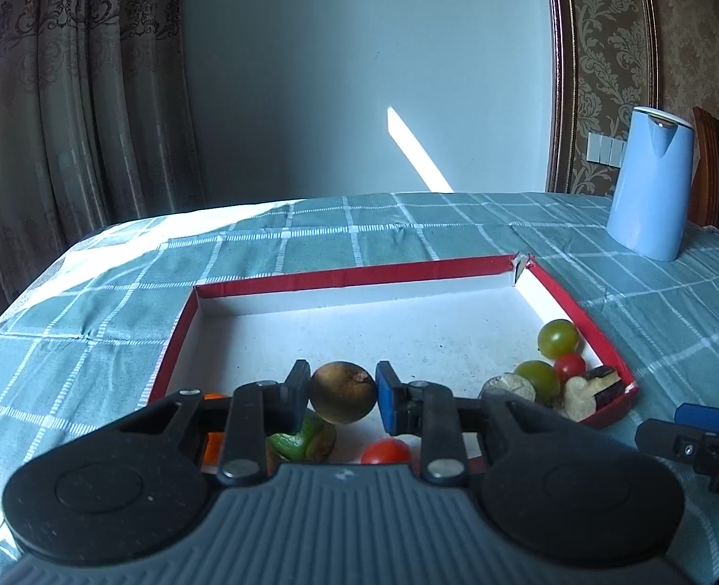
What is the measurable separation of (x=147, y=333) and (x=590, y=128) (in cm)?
115.2

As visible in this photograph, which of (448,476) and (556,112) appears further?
(556,112)

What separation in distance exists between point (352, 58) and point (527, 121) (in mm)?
573

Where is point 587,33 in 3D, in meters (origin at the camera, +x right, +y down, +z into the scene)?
(0.679, -0.743, 0.635)

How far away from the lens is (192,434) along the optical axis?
7.6 cm

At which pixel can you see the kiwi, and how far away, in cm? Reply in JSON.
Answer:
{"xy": [343, 392], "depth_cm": 13.3}

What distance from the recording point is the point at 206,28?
869 millimetres

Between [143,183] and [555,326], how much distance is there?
3.852 ft

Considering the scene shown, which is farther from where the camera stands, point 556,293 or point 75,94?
point 75,94

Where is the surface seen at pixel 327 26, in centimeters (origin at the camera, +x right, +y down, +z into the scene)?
(-9.0, -82.6, 85.4)

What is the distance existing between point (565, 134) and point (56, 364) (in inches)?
46.70

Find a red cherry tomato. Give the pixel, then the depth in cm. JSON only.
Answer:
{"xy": [568, 367], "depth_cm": 21.0}

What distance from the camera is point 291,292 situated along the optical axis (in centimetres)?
30.1

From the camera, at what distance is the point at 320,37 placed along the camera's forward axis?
0.88 metres

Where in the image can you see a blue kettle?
[650, 183]

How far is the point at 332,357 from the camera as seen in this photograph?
0.841 feet

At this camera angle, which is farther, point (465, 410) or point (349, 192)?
point (349, 192)

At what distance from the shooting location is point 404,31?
835mm

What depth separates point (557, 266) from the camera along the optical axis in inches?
14.84

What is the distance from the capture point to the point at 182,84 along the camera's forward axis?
3.150 feet

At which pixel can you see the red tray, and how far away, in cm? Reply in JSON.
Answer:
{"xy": [354, 276], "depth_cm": 30.7}
